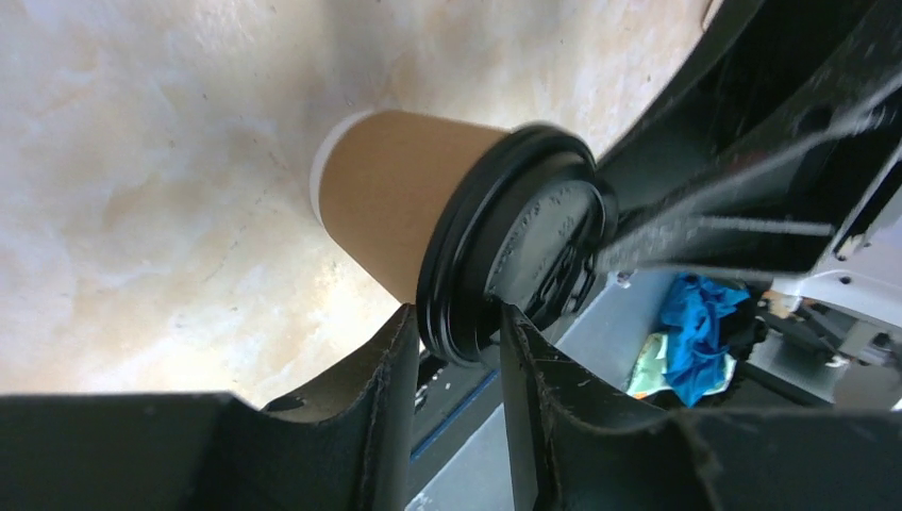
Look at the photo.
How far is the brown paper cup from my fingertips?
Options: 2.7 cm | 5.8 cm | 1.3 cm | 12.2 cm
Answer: 5.8 cm
